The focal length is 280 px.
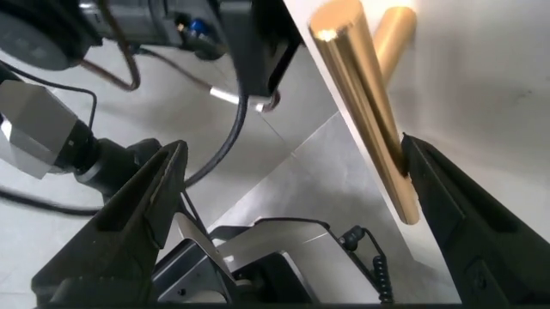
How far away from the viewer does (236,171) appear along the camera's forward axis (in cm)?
90.9

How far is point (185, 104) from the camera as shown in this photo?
686 mm

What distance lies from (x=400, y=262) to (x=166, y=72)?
70.4 centimetres

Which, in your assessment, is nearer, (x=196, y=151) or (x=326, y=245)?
(x=326, y=245)

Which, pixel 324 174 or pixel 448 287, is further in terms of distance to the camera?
pixel 324 174

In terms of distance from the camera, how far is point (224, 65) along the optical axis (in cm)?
65.2

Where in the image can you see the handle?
[365, 94]

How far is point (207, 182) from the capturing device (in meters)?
0.902

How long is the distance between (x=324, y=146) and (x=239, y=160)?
27.5 cm

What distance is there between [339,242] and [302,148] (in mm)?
432

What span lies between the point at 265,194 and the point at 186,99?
43.1 cm

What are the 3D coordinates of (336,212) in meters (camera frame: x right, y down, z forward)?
(0.180, 0.169, 0.805)

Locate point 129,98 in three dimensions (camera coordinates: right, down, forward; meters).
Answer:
(-0.328, -0.127, 0.633)

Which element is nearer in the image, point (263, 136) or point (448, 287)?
point (448, 287)

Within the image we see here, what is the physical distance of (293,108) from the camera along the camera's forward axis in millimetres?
824

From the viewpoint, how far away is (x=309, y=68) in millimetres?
753

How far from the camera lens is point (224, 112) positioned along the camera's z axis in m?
0.744

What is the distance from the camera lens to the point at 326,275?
0.538 m
